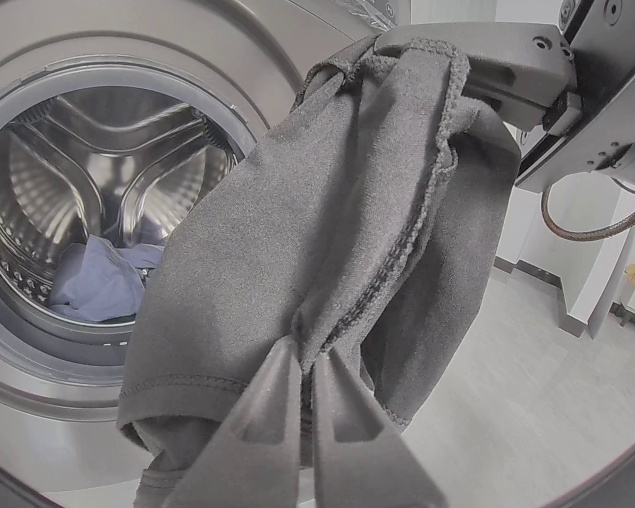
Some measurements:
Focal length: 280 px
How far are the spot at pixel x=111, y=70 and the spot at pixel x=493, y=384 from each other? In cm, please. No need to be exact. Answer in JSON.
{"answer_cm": 120}
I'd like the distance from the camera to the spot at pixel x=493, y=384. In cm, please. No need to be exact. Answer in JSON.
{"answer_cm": 86}
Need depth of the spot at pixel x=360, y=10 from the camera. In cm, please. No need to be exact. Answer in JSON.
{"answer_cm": 22}
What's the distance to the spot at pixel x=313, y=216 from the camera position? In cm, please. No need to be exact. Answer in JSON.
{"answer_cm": 10}
